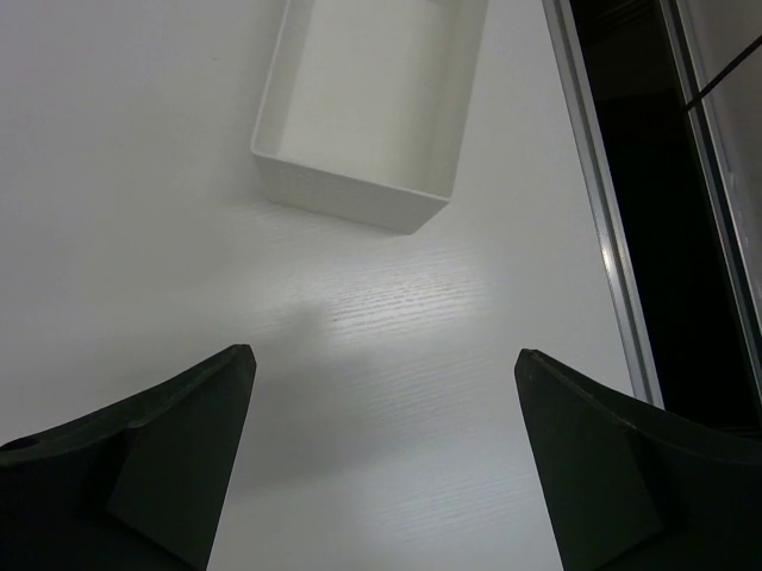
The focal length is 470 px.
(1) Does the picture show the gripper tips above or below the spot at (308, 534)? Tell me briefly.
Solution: The gripper tips appear above the spot at (308, 534) in the picture.
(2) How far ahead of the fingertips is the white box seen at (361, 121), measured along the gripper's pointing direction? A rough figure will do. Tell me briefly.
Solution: The approach-axis offset between the TCP and the white box seen at (361, 121) is 0.26 metres.
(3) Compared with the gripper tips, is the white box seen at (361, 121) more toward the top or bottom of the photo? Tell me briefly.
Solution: The white box seen at (361, 121) is closer to the top edge than the gripper tips.
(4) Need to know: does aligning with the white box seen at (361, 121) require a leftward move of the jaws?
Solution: Yes.
